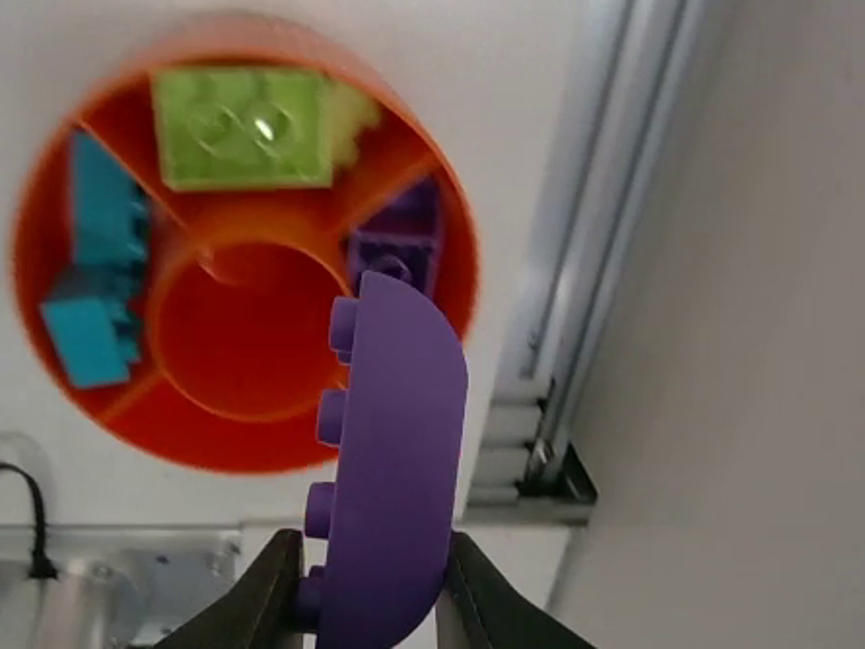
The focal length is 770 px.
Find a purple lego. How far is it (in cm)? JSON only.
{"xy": [397, 420], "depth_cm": 12.2}
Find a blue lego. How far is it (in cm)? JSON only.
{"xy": [94, 333], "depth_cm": 24.7}
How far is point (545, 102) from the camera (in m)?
0.315
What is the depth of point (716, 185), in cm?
33.2
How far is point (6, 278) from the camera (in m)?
0.325
